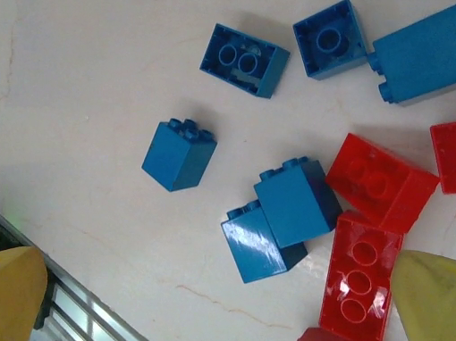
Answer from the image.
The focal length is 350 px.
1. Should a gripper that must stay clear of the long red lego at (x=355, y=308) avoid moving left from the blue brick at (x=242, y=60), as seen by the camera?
No
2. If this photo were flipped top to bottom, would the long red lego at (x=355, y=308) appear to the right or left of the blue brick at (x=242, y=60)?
Right
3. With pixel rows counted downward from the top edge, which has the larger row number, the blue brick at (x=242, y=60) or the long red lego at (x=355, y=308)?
The long red lego
